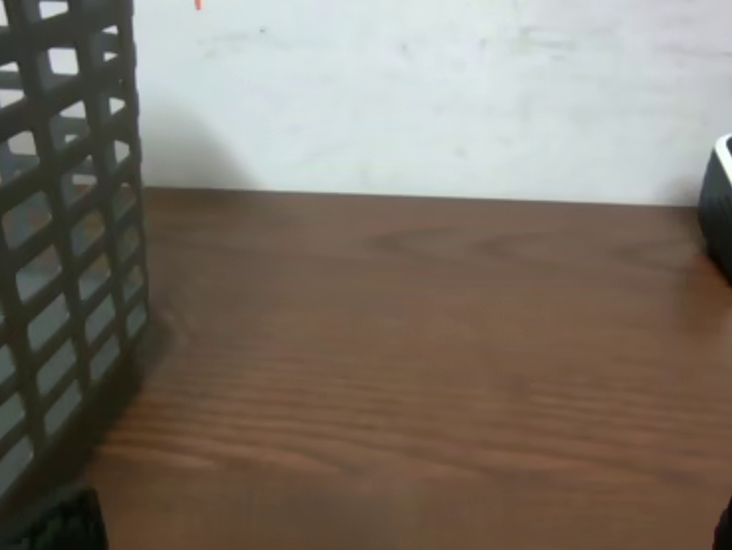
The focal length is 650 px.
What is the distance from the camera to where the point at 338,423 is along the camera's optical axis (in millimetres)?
355

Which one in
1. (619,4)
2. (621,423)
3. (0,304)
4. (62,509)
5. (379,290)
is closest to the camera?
(62,509)

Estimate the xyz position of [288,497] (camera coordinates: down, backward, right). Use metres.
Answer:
(0.108, -0.312, -0.037)

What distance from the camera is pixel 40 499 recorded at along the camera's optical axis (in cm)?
28.8

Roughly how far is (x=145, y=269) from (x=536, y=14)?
1.211ft

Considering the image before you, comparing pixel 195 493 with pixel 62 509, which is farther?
pixel 195 493

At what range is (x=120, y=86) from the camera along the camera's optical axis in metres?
0.295

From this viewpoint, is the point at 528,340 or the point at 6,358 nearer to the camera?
the point at 6,358

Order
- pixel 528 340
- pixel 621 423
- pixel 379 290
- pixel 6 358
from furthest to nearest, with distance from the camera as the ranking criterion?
pixel 379 290, pixel 528 340, pixel 621 423, pixel 6 358

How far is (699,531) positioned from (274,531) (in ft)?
0.644

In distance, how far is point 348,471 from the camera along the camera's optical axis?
325mm

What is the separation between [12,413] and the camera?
0.257 m

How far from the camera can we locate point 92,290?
301 millimetres

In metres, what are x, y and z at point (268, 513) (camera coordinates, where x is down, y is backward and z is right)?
(0.113, -0.305, -0.046)

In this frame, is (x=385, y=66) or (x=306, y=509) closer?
(x=306, y=509)

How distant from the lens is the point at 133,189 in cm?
31.8

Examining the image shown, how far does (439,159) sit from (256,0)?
201mm

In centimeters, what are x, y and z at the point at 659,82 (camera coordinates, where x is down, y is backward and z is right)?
(-16.3, -53.5, 25.0)

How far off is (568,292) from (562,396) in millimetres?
115

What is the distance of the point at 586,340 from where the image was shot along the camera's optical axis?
1.348 feet

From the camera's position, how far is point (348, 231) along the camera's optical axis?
1.825 feet

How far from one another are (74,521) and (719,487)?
31.3 cm

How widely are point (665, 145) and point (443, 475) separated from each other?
39.6 centimetres
